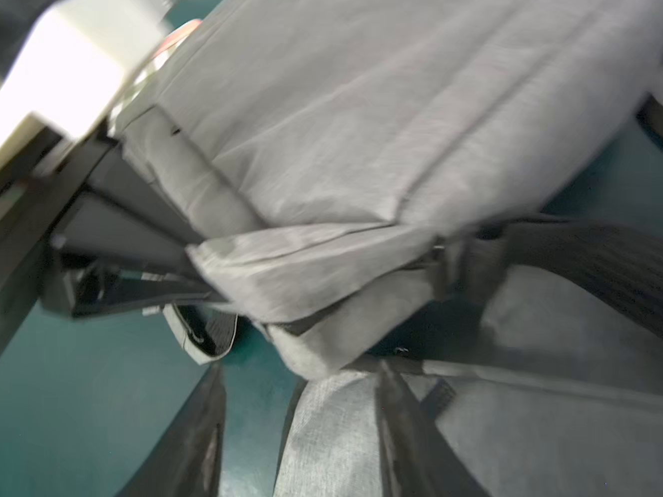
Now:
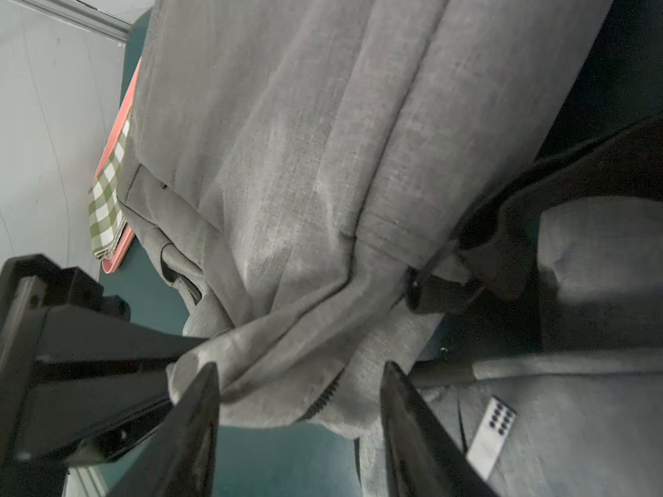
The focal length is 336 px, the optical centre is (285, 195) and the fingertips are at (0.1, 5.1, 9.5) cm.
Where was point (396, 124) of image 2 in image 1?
[460, 141]
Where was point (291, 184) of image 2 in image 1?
[349, 157]
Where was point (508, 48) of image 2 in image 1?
[545, 132]
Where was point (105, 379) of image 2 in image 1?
[139, 224]
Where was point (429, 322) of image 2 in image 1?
[409, 307]
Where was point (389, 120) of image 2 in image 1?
[457, 135]
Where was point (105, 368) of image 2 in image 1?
[138, 217]
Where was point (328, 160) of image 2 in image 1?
[396, 146]
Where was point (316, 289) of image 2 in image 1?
[360, 224]
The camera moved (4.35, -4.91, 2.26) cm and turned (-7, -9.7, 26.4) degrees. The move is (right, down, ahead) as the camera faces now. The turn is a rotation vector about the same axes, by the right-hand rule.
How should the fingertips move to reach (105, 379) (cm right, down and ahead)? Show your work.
Match in image 1: (139, 224)
Lens distortion: small
Corrected for the turn = (139, 224) rotated by (7, 9.7, -26.4) degrees = (219, 229)
Disparity in y = 229 - 379 = -150 px
Pixels from centre = 229 - 195 = 34 px
Depth = (focal length * move down - pixels from centre * move ahead) / disparity = (336 * (-4.91) - 34 * 2.26) / (-150) = (-1649.76 - 76.84) / (-150) = -1726.6 / (-150) = 11.5 cm
Right of the camera: about -6.2 cm
Down from the camera: about 5.9 cm
Offset = (right, down, depth) - fingertips = (-6.2, 5.9, 11.5) - (0.1, 5.1, 9.5) = (-6.3, 0.8, 2.0) cm
Between the fingers? no
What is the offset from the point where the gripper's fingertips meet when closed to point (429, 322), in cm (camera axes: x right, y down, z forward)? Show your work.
Match in image 1: (409, 307)
Lens distortion: small
Corrected for the turn = (409, 307) rotated by (7, 9.7, -26.4) degrees = (504, 188)
Disparity in y = 188 - 322 = -134 px
Pixels from centre = 188 - 195 = -7 px
Depth = (focal length * move down - pixels from centre * move ahead) / disparity = (336 * (-4.91) - (-7) * 2.26) / (-134) = (-1649.76 - (-15.82)) / (-134) = -1633.94 / (-134) = 12.2 cm
Right of the camera: about 5.2 cm
Down from the camera: about 4.3 cm
Offset = (right, down, depth) - fingertips = (5.2, 4.3, 12.2) - (0.1, 5.1, 9.5) = (5.1, -0.8, 2.7) cm
Between the fingers? no
